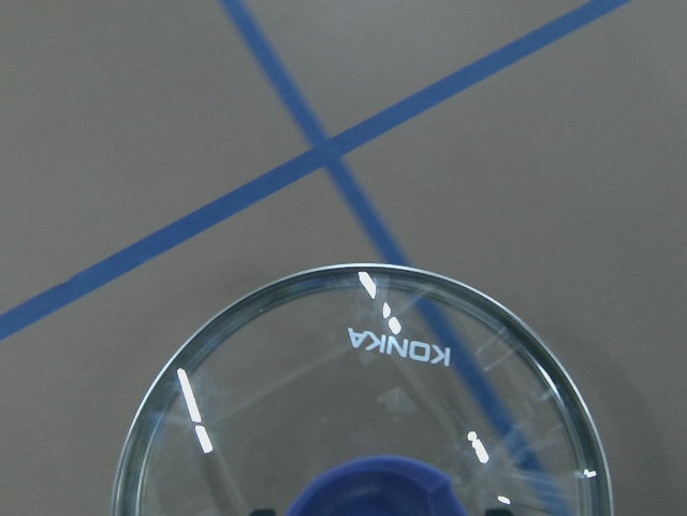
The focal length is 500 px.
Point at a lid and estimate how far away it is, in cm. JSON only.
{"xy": [354, 389], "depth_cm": 21.2}
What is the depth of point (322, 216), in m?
0.237
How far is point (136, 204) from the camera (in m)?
0.231
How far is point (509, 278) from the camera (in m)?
0.239
